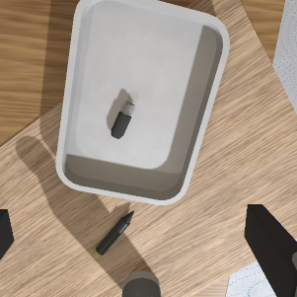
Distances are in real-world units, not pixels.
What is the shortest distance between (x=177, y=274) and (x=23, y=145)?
0.30 m

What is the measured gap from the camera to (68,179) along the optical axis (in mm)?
362

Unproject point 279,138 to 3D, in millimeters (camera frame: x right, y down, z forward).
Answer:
(175, -13, 387)

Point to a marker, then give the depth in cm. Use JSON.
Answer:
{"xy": [112, 236], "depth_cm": 40.5}

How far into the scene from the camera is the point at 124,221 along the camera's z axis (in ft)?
1.31

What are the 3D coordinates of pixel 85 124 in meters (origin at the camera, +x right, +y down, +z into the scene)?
(-0.080, -0.030, 0.367)

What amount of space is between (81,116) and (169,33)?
0.474 feet

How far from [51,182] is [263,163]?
29.0cm

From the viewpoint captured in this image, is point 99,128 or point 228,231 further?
point 228,231

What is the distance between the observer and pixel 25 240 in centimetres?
41.8

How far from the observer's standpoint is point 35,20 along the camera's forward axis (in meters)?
0.33

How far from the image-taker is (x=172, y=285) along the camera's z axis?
1.496 feet

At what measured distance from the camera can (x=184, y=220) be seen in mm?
420

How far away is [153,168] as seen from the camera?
38.9cm

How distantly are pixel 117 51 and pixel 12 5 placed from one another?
12.5cm

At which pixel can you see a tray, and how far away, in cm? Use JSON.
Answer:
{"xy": [144, 74], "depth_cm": 35.2}

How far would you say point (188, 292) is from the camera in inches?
18.18

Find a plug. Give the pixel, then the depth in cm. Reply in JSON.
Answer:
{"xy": [123, 120], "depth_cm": 35.5}
